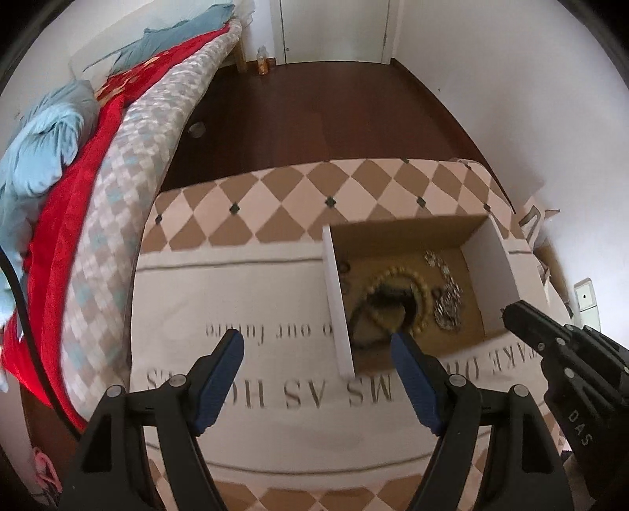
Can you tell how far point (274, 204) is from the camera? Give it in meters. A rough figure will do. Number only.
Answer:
0.29
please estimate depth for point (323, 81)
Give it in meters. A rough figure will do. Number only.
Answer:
1.25
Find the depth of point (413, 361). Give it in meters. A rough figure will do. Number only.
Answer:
0.09
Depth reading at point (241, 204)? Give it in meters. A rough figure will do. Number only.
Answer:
0.29
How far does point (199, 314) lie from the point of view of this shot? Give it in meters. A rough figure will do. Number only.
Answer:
0.24
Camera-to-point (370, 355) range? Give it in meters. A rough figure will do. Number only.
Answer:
0.22
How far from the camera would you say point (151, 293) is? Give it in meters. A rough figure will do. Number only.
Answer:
0.24
